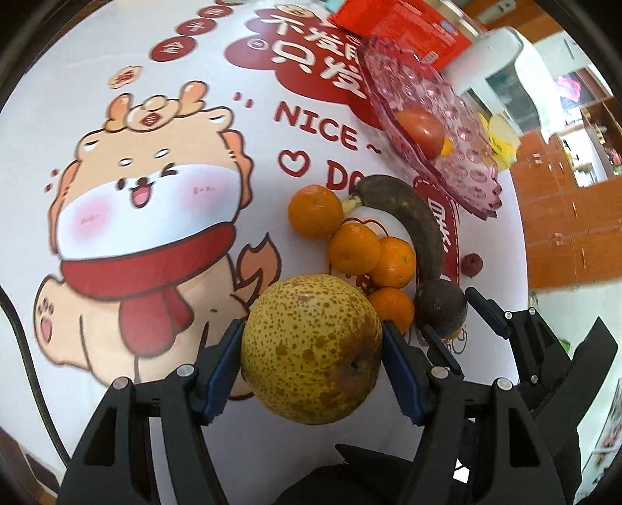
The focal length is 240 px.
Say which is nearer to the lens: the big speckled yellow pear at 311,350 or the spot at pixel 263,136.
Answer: big speckled yellow pear at 311,350
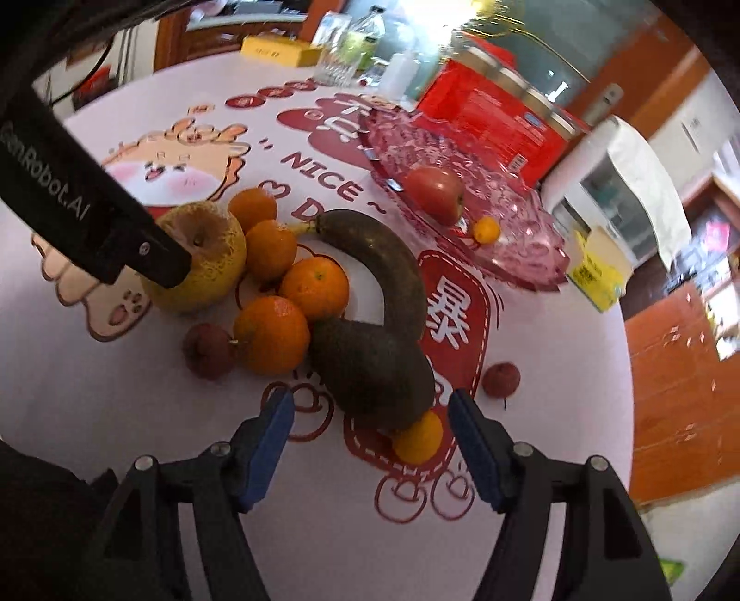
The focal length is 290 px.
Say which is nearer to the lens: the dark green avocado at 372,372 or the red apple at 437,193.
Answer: dark green avocado
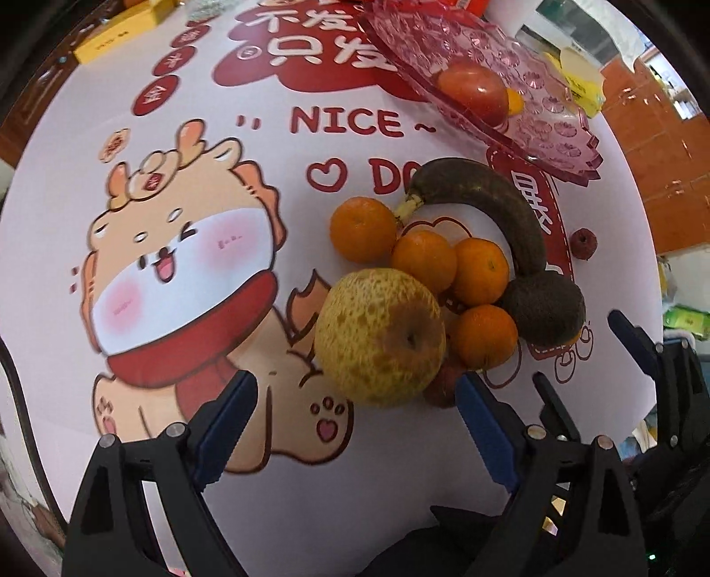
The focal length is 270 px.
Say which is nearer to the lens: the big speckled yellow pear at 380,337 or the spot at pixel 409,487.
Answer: big speckled yellow pear at 380,337
